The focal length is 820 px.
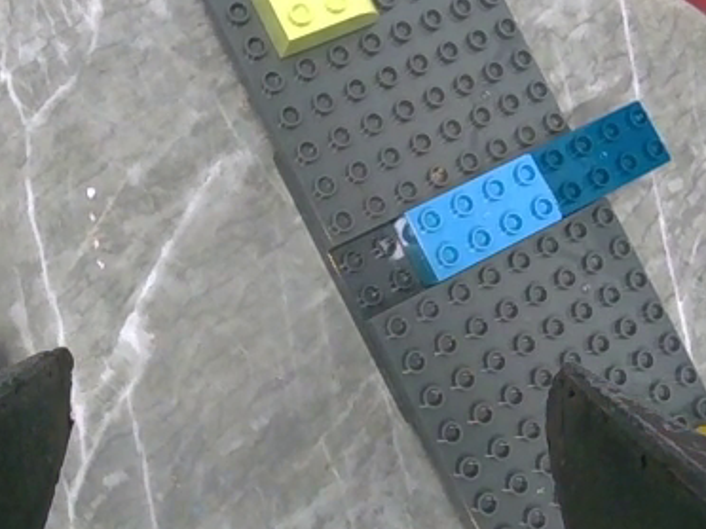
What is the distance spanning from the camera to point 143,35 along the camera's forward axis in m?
0.347

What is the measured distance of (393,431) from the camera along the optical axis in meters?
0.346

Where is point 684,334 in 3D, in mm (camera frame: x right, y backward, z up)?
(159, -396, -34)

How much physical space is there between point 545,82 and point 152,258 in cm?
19.1

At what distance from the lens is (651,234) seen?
1.317ft

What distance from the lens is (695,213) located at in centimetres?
41.1

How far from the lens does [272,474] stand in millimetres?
329

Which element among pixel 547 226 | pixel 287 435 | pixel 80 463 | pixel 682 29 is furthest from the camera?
pixel 682 29

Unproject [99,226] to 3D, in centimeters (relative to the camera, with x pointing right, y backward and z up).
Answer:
(-10.2, -32.7, 1.5)

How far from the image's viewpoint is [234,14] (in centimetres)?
33.7

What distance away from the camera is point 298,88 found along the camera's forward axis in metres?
0.341

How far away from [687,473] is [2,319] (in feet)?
0.912

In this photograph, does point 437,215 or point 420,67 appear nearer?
point 437,215

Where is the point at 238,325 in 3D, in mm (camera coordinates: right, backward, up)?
(-47, -336, -25)

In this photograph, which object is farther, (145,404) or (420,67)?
(420,67)

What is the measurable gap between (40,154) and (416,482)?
0.672 feet

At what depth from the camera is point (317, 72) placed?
1.121 ft

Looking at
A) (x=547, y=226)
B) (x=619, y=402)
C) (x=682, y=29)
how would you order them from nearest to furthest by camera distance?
(x=619, y=402)
(x=547, y=226)
(x=682, y=29)

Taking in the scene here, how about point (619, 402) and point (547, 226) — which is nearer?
point (619, 402)

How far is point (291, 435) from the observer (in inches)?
13.15

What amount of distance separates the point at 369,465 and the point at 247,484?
0.168ft

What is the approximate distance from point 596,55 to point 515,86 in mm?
66

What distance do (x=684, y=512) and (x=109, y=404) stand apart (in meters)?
0.263
